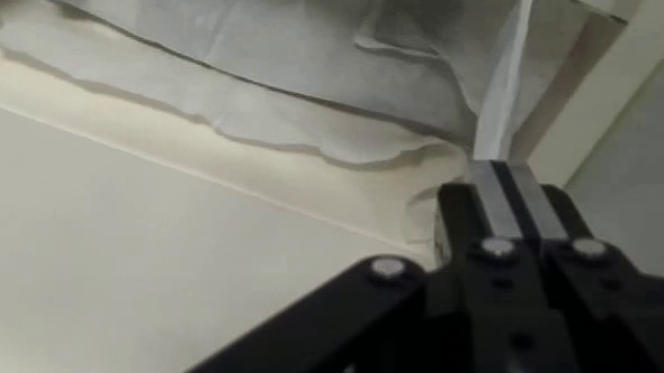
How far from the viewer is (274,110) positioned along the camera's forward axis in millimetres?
327

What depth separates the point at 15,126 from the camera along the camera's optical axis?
11.66 inches

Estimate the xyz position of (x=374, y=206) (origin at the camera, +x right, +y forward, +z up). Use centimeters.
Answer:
(1.6, 31.2, -0.7)

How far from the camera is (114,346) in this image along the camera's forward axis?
12.78 inches

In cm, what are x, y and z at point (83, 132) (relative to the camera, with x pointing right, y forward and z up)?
(-8.9, 29.7, 2.0)

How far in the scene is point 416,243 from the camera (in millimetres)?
306

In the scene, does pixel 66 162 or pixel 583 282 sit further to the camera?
pixel 66 162

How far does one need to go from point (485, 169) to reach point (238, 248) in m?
0.163

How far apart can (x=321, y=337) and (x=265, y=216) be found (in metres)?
0.199

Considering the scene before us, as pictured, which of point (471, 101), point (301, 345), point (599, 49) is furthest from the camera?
point (471, 101)

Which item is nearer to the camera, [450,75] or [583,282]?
[583,282]

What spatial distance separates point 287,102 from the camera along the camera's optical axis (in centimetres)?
33.5

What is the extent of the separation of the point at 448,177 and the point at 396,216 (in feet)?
0.107

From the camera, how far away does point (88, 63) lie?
31.4 cm

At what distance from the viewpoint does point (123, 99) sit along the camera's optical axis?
0.312 meters

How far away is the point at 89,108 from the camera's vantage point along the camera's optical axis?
1.003ft

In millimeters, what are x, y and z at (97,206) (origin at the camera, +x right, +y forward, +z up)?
(-86, 306, -7)

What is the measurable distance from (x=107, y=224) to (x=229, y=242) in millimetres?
45

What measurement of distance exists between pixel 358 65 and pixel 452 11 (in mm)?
47

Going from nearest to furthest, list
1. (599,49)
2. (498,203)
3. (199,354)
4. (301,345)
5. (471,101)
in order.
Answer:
(301,345) → (498,203) → (599,49) → (471,101) → (199,354)

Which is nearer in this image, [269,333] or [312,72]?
[269,333]

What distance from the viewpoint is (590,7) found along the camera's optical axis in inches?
8.79

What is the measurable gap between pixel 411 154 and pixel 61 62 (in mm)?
140
